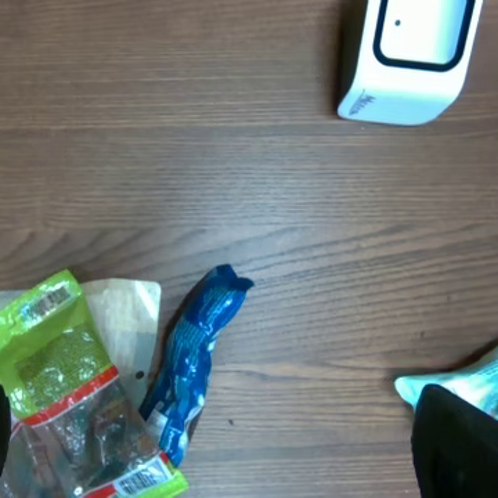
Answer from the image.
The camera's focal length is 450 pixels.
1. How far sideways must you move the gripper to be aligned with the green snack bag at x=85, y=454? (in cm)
For the green snack bag at x=85, y=454: 8.6cm to the left.
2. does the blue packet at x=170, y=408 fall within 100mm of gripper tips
No.
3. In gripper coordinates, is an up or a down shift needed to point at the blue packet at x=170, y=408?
In the gripper's frame, the vertical direction toward the blue packet at x=170, y=408 is down.
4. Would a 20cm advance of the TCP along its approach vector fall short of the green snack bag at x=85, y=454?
No.
